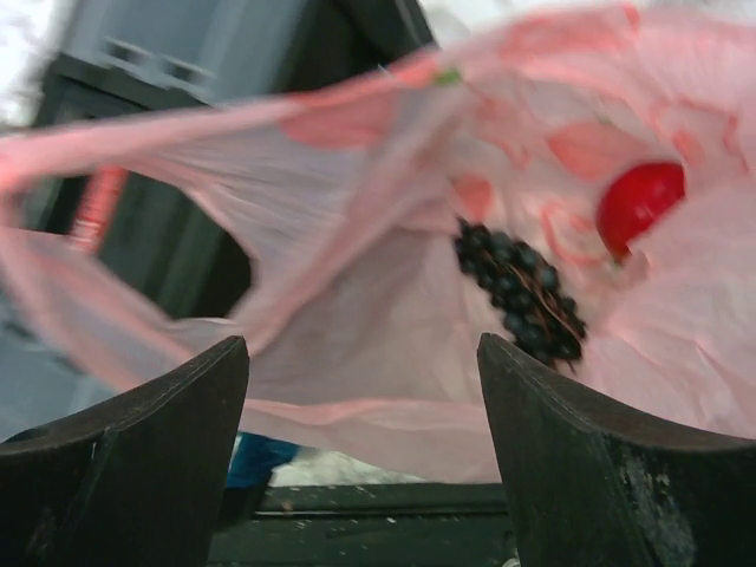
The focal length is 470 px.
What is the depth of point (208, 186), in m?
0.201
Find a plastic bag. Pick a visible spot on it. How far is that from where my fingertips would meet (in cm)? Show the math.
Where the fingertips would meet: pixel (362, 347), depth: about 14.9 cm
Plastic bag: pixel (339, 186), depth: about 22.5 cm
Ahead = object depth - fingertip depth = 22.5 - 14.9 = 7.6 cm
Right of the fingertips: about -1.4 cm
Down from the fingertips: about -6.8 cm
Straight-line distance = sqrt(ahead^2 + right^2 + down^2) = sqrt(7.6^2 + (-1.4)^2 + (-6.8)^2) = 10.3 cm
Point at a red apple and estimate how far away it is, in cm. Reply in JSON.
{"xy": [644, 194], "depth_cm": 30.9}
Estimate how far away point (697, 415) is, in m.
0.196
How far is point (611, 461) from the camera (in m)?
0.064
